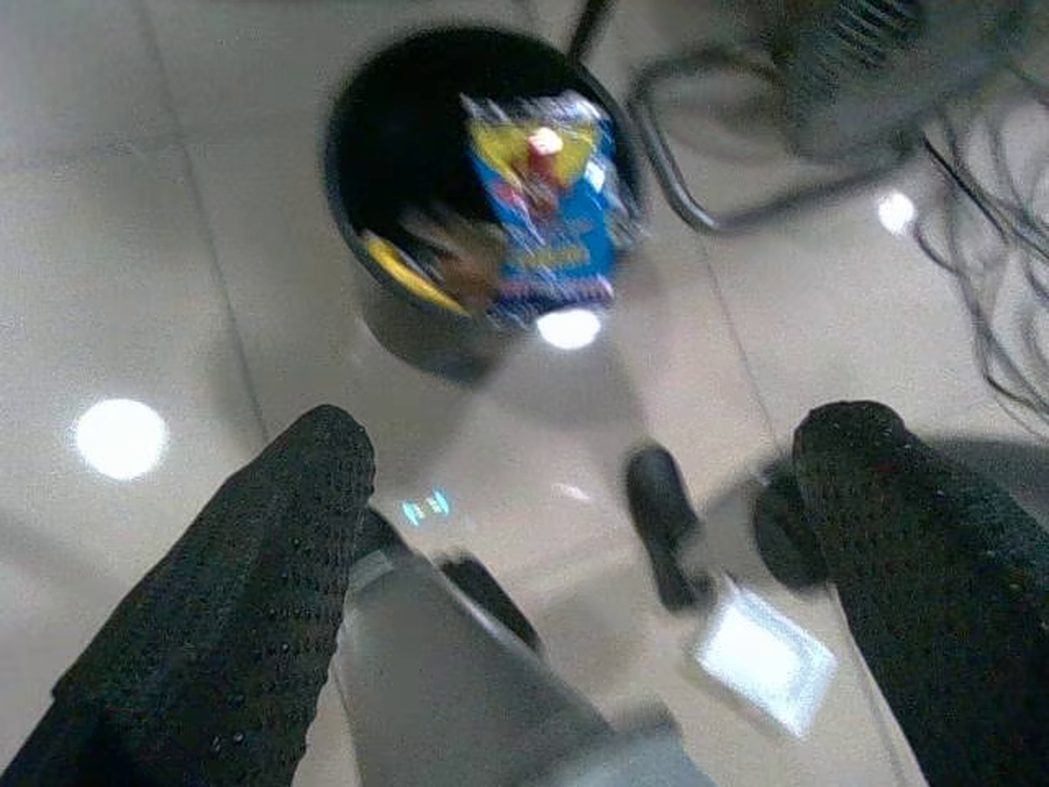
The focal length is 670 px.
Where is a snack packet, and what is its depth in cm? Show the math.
Position in the image: (541, 151)
Edges: (540, 98), (565, 305)
Apparent span = sqrt((565 - 540)^2 + (305 - 98)^2) = 209 px
Physical span ≈ 15.4 cm
Depth = focal length * physical span / apparent span = 670 * 15.4 / 209 = 49.4 cm
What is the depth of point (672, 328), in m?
0.782
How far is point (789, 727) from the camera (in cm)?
70.4
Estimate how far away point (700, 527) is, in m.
0.581
